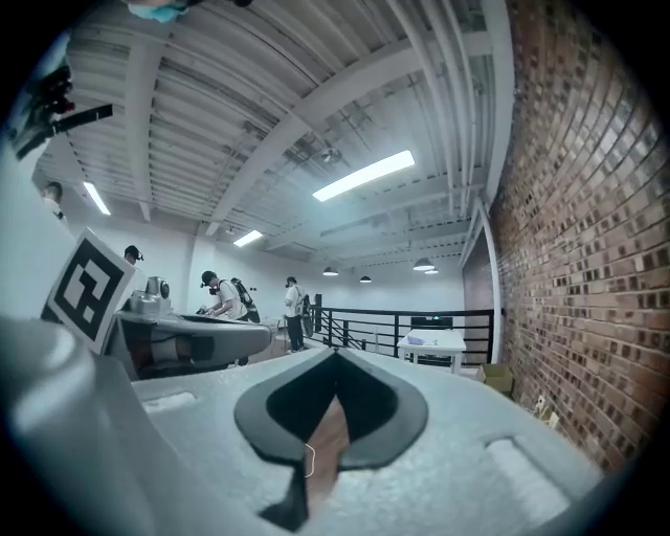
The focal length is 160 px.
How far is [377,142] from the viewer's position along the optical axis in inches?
63.22

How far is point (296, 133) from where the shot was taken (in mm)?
1234

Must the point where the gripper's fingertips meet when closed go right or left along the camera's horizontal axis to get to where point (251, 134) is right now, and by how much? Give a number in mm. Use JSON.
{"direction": "left", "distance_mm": 1002}

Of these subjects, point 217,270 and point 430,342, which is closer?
point 430,342

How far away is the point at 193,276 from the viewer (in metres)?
3.227

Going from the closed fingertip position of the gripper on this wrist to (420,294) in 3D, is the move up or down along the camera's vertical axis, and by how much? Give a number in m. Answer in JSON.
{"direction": "down", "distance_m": 1.074}

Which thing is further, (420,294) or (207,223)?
(420,294)

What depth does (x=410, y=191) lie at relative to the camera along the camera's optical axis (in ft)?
7.458

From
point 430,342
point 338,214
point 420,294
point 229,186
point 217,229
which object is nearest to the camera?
point 430,342

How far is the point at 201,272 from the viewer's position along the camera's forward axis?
338.9cm

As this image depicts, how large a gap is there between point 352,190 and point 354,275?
5534mm

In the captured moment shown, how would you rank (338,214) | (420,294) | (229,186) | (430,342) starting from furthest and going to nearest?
1. (420,294)
2. (338,214)
3. (229,186)
4. (430,342)

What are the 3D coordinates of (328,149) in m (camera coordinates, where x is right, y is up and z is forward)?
(-0.083, 1.132, 1.297)

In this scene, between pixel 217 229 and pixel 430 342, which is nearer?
pixel 430 342

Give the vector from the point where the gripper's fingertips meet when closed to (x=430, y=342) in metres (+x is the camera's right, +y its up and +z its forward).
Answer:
(0.900, -0.655, 1.198)

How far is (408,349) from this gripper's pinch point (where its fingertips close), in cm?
151.1

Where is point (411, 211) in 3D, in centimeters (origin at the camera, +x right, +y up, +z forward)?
(153.6, 116.1, 298.0)

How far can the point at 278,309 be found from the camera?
5111 millimetres

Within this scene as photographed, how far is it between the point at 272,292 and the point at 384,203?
430.4 centimetres

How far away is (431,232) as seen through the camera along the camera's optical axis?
12.040ft

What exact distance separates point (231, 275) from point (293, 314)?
245.0 cm

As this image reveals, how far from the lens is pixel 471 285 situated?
3859 millimetres

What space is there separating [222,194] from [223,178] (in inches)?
19.96

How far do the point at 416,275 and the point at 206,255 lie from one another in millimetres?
7508

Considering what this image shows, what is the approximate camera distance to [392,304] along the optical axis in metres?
6.855

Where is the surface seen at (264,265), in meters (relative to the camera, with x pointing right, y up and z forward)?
(-2.362, 0.102, 4.899)

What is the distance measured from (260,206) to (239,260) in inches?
81.94
